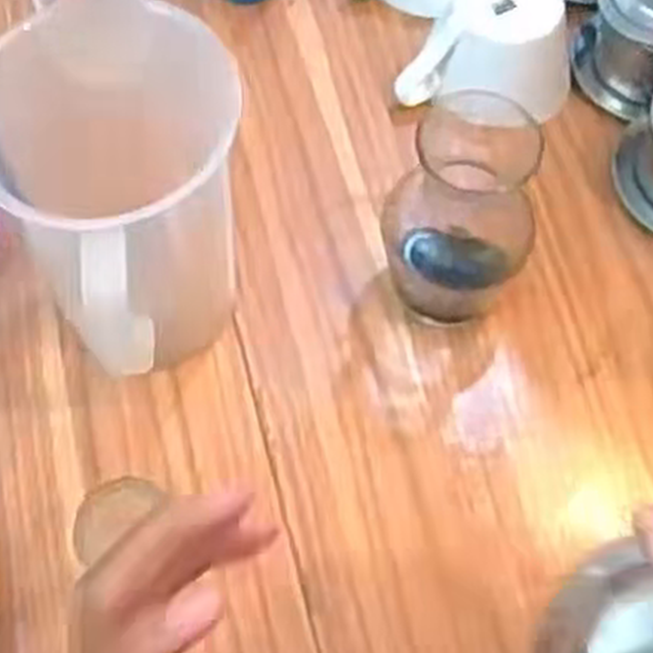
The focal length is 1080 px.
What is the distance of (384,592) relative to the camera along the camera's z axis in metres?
0.52

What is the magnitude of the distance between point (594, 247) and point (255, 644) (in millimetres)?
277

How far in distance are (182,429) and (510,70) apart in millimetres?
263

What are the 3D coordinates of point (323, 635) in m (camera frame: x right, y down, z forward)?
(-0.002, 0.138, 0.513)

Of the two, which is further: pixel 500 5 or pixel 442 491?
pixel 500 5

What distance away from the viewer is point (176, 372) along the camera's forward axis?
569mm

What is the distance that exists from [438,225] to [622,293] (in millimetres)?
127

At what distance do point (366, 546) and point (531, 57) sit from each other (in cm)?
27.7

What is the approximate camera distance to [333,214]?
1.992 feet

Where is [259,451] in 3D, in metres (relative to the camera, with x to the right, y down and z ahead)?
(-0.034, 0.061, 0.551)

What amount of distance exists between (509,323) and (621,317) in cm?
6.0

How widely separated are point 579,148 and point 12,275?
0.33m

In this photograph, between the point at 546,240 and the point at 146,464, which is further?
the point at 546,240

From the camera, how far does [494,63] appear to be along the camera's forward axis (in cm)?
59.0

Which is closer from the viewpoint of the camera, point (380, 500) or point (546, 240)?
point (380, 500)

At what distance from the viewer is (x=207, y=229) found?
58.0 centimetres

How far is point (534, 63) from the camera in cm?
59.8

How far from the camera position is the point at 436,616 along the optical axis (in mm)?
517

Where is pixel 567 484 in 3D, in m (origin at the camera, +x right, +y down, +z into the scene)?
(0.115, 0.074, 0.545)

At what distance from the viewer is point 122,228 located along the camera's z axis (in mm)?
420

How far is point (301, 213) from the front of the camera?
1.991ft
